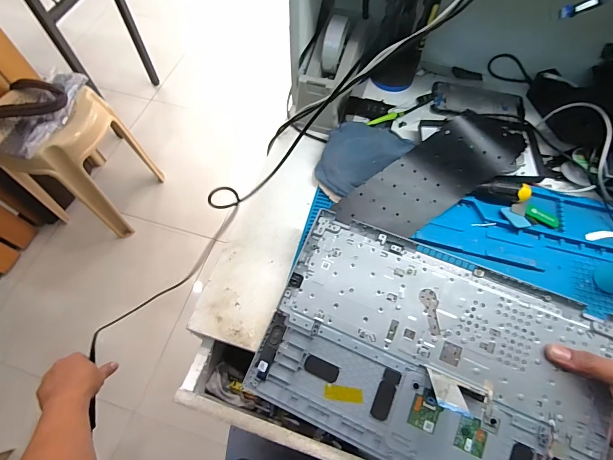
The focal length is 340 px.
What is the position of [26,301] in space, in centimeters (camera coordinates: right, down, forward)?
(-99.8, 25.5, 120.2)

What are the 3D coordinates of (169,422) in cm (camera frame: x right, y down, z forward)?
(-43.7, 61.8, 108.0)

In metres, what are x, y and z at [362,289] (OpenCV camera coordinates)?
(0.069, 0.072, 0.409)

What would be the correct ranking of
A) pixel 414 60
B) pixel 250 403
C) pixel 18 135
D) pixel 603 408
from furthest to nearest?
1. pixel 18 135
2. pixel 414 60
3. pixel 250 403
4. pixel 603 408

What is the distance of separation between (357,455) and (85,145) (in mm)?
1084

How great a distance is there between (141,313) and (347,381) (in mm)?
904

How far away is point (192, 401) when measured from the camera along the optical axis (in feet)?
1.30

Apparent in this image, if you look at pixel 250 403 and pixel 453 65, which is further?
pixel 453 65

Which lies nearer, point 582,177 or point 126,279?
point 582,177

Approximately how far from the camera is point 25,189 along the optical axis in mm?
1116

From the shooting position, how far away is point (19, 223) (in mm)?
1210

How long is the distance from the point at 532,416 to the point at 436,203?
0.894ft

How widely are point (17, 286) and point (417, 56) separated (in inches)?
58.23

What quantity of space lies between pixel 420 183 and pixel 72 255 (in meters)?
1.33

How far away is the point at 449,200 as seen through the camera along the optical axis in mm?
485

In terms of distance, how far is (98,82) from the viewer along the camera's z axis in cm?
172.0

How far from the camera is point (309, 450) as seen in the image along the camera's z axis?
0.38 metres

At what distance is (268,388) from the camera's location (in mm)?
389

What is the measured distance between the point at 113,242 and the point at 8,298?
0.38 m

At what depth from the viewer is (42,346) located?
115.9cm

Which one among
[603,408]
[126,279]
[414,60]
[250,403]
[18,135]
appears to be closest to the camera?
[603,408]

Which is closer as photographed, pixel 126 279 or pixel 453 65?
pixel 453 65

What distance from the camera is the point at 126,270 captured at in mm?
1285
